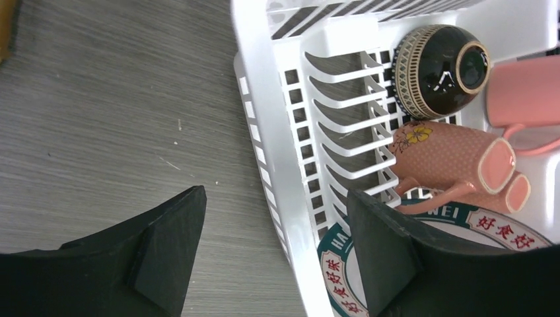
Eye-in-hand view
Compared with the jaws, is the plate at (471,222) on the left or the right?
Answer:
right
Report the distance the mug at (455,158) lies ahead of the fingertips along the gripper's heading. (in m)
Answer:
0.095 metres
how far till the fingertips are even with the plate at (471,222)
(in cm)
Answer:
4.3 centimetres
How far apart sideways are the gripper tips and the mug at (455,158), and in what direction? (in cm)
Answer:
17.5 centimetres right
